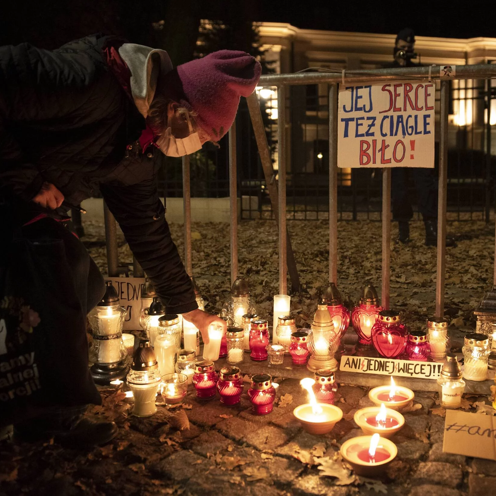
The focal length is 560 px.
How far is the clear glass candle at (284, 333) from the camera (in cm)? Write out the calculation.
Opposite edges: (293, 316), (285, 351)
True size ≈ 22.2 cm
Apparent size = √((293 − 285)² + (351 − 316)²) = 36 px
Distance from the camera = focal length × true size / apparent size = 560 × 22.2 / 36 = 345.3 cm
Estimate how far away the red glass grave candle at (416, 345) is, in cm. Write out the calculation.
Opposite edges: (418, 330), (418, 361)
True size ≈ 17.7 cm
Apparent size = 361 − 330 = 31 px
Distance from the camera = focal length × true size / apparent size = 560 × 17.7 / 31 = 319.7 cm
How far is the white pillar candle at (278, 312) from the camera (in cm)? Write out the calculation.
Opposite edges: (278, 294), (277, 344)
True size ≈ 32.7 cm
Apparent size = √((278 − 277)² + (344 − 294)²) = 50 px
Distance from the camera = focal length × true size / apparent size = 560 × 32.7 / 50 = 366.2 cm
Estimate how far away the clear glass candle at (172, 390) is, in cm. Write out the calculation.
Opposite edges: (174, 373), (174, 404)
True size ≈ 16.3 cm
Apparent size = 404 − 373 = 31 px
Distance from the camera = focal length × true size / apparent size = 560 × 16.3 / 31 = 294.5 cm
